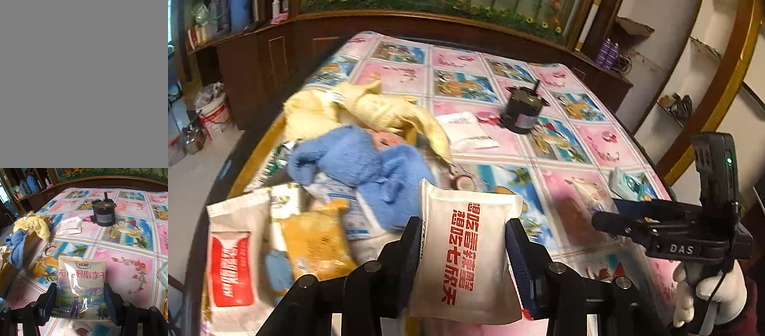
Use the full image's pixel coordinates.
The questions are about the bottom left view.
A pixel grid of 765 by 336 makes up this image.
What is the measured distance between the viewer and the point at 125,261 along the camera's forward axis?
183 millimetres

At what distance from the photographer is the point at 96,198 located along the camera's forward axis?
416 millimetres

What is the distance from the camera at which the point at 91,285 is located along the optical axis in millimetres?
106

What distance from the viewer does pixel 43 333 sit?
0.121 m

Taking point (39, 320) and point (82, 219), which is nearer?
point (39, 320)

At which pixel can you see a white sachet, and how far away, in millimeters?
(70, 227), 279 millimeters

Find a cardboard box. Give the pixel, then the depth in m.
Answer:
(5,277), 0.190 m

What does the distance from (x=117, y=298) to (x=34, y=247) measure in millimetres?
271

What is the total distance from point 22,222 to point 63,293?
36.2cm

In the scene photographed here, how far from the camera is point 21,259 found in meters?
0.207

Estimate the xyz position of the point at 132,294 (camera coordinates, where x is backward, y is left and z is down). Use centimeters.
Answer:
(-14.0, -8.2, 6.9)

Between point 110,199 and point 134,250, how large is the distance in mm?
154

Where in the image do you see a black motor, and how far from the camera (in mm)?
[103, 214], 231 mm

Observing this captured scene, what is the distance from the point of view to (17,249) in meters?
0.210

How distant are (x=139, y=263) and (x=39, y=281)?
0.215m

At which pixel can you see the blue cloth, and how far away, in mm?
(18, 246), 215 mm

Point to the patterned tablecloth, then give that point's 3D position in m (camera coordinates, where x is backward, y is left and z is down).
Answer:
(145, 240), at (-0.204, -0.148, -0.031)

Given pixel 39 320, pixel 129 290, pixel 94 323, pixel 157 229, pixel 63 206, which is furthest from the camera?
pixel 63 206

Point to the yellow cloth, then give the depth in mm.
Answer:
(36,223), 250 mm

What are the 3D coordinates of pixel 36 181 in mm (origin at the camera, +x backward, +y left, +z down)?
(-1238, 777, -1218)

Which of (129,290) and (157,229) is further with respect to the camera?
(157,229)

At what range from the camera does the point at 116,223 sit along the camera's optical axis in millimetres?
263

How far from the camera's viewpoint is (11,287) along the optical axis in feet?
0.654
